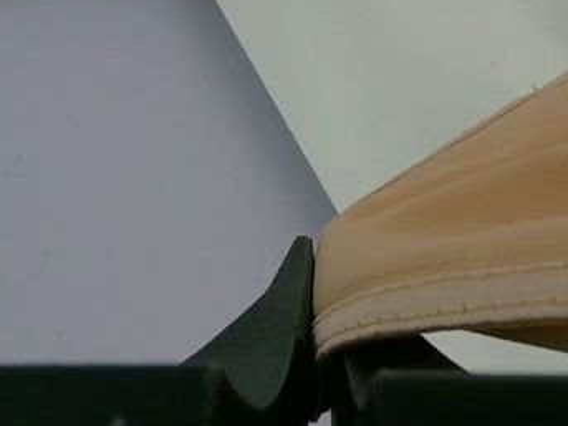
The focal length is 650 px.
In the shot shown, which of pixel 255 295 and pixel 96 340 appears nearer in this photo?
pixel 96 340

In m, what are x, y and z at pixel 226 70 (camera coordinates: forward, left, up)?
(0.596, 0.053, 0.131)

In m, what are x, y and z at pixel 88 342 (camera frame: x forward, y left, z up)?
(0.448, 0.129, -0.085)

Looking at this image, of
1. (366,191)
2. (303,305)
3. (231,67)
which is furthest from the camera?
(231,67)

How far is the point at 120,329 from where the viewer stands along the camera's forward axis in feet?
1.508

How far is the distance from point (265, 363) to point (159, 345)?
15.78 inches

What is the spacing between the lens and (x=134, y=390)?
3.5cm

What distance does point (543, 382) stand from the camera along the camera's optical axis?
3.4 cm

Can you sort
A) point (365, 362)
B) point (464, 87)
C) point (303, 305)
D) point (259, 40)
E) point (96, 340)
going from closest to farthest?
point (365, 362) < point (303, 305) < point (464, 87) < point (96, 340) < point (259, 40)

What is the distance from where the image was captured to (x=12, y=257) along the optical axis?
0.452 meters

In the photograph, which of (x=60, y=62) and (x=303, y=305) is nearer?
(x=303, y=305)

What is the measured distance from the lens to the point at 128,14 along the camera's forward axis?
0.581 m

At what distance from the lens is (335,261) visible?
0.122 m

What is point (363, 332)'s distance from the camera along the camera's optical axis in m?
0.090

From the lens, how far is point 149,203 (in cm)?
51.0

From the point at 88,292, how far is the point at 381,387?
0.448m

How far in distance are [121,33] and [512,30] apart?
1.156 ft

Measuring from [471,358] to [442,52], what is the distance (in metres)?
0.210

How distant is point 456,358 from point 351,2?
26.1 cm

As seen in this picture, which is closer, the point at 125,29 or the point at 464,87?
the point at 464,87

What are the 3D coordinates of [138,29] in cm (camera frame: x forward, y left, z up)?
(57.8, 12.9, 16.4)

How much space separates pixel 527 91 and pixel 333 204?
0.714ft

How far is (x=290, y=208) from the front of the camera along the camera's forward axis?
55.8 cm
